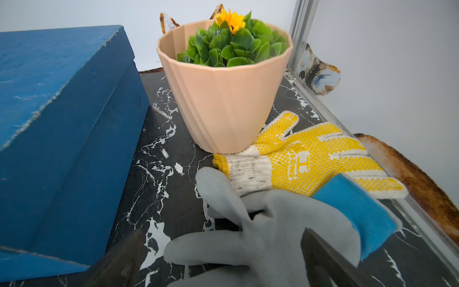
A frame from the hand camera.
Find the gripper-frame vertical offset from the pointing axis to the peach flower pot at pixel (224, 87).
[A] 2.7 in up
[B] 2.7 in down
A
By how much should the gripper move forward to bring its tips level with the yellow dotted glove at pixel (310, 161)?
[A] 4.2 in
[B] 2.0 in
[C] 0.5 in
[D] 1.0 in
A
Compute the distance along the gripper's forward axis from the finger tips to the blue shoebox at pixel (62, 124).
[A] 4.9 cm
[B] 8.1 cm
A
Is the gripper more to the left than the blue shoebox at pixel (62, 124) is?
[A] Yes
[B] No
B
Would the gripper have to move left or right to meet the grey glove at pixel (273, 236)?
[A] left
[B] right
B
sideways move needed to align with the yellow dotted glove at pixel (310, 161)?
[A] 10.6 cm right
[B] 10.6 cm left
A
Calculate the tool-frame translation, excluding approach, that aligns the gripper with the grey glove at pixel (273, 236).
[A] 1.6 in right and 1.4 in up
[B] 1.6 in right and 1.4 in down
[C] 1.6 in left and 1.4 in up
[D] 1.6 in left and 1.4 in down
B
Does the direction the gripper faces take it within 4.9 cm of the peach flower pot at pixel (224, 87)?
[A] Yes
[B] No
B
